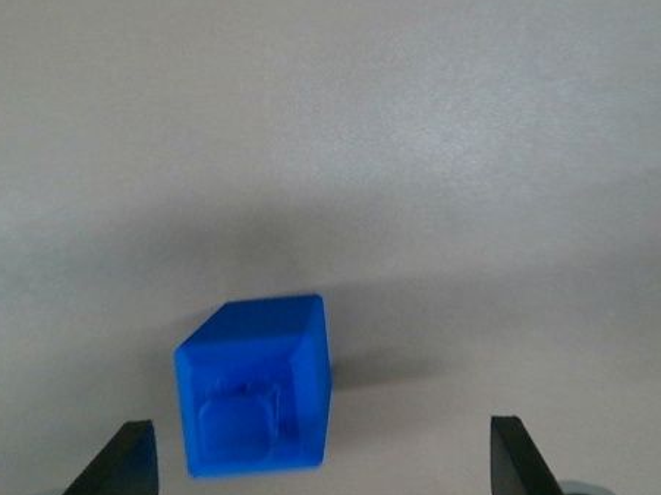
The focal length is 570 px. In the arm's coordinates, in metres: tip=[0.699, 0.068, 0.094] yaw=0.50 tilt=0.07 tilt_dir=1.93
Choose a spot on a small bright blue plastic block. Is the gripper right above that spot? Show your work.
Small bright blue plastic block: at (255, 369)
Where the gripper would land: (342, 325)
Offset right in the image ≈ -0.026 m
Offset up in the image ≈ 0.003 m
Image right, in the arm's axes = (cos(yaw), sin(yaw)) = (cos(0.50), sin(0.50)) = (0.878, 0.479)
Image up, in the arm's axes = (-sin(yaw), cos(yaw)) = (-0.479, 0.878)
Move = offset right * image right + offset up * image up = -0.026 * (0.878, 0.479) + 0.003 * (-0.479, 0.878) = (-0.024, -0.010) m
Goal = tip + move = (0.699, 0.068) + (-0.024, -0.010) = (0.675, 0.058) m
Distance to move = sqrt((-0.024)^2 + (-0.010)^2) = 0.026 m
Lined up (within 0.02 m)? 0.026 >= 0.02, so no
